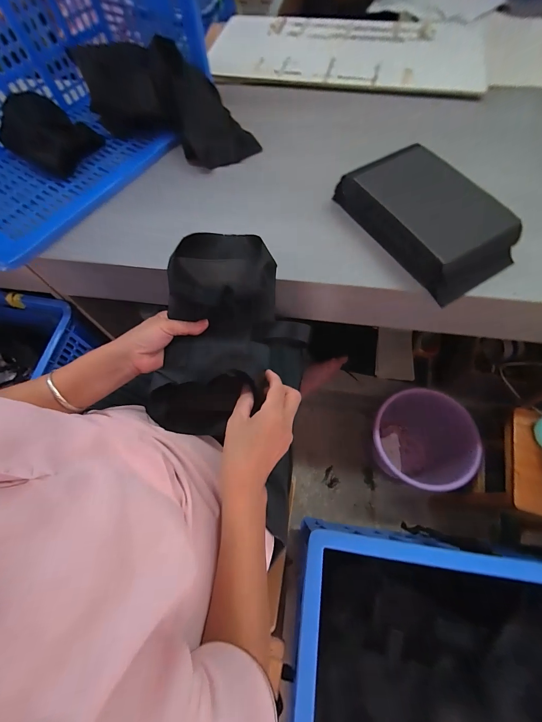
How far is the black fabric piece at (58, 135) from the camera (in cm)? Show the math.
Edge pixels: (9, 95), (93, 153)
Actual size ≈ 21.6 cm
Size in the image = √((93 − 9)² + (153 − 95)²) = 102 px
Focal length ≈ 310 px
Depth = focal length × actual size / size in the image = 310 × 21.6 / 102 = 65.6 cm
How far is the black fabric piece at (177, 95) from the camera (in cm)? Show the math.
Edge pixels: (70, 50), (261, 150)
Actual size ≈ 44.3 cm
Size in the image = √((261 − 70)² + (150 − 50)²) = 216 px
Depth = focal length × actual size / size in the image = 310 × 44.3 / 216 = 63.6 cm
